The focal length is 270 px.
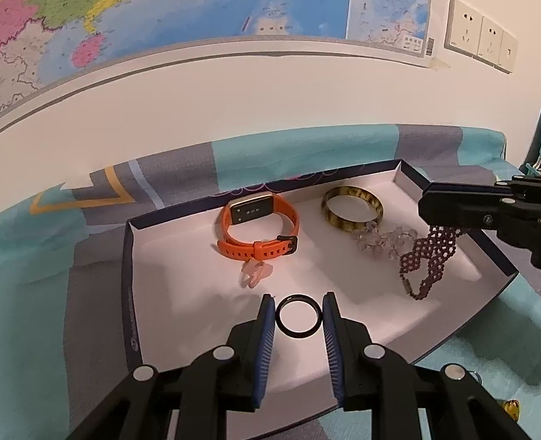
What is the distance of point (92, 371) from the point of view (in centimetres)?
13.7

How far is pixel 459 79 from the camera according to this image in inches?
12.55

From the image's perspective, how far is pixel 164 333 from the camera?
0.165 m

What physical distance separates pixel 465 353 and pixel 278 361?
140 millimetres

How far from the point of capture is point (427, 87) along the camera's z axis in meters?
0.319

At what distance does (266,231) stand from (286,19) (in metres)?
0.219

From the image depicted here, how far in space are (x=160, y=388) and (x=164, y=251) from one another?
0.541 feet

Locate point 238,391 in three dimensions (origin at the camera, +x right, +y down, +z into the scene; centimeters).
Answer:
(-1.0, 4.9, 6.5)

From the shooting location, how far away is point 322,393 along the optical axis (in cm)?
13.5

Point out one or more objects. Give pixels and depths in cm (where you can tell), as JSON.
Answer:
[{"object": "tortoiseshell bangle", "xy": [353, 212]}, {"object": "white tray", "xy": [191, 301], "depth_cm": 18.5}, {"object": "clear bead bracelet", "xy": [382, 241]}, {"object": "yellow bead", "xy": [512, 408]}, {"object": "orange watch", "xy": [258, 231], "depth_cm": 23.6}, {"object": "black ring", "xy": [298, 321]}]

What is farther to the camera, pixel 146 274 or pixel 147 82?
pixel 147 82

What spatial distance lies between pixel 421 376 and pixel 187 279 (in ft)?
0.574

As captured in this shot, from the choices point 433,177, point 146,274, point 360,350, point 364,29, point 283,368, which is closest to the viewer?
point 360,350

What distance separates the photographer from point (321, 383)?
0.460ft

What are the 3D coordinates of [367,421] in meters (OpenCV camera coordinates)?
(0.055, 0.121, 0.119)

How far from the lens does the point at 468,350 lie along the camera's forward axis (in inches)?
5.59

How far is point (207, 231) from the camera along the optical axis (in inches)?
9.26

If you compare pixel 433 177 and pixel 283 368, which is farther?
pixel 433 177
